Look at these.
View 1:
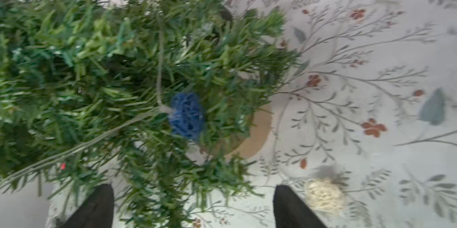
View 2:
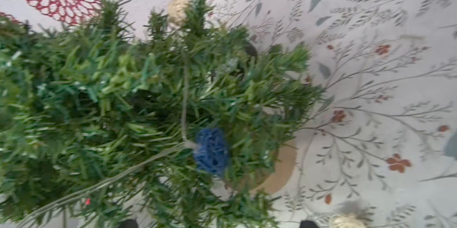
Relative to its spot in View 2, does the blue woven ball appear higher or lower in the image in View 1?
higher
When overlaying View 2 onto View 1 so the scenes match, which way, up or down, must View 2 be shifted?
up
